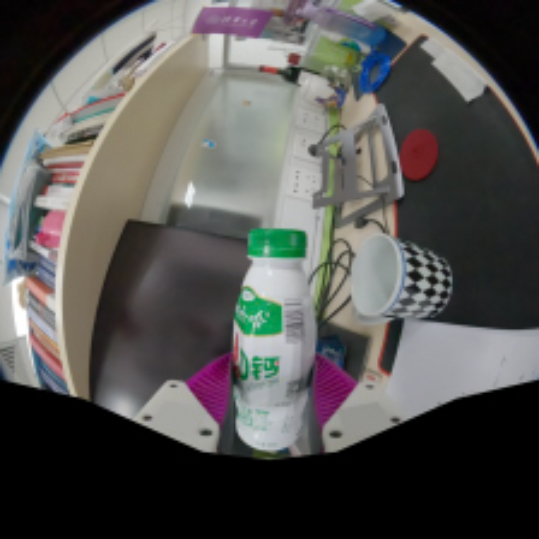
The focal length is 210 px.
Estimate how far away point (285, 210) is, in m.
0.462
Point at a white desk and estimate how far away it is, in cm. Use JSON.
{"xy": [241, 150], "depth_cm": 48.0}
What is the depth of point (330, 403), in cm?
8.0
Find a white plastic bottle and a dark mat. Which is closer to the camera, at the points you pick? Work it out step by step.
White plastic bottle: pixel (273, 338), depth ≈ 10.4 cm
Dark mat: pixel (169, 285), depth ≈ 33.9 cm
Depths: 10.4 < 33.9
Closer to the camera: white plastic bottle
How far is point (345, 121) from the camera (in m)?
0.452
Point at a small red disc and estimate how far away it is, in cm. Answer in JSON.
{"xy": [424, 155], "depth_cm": 18.8}
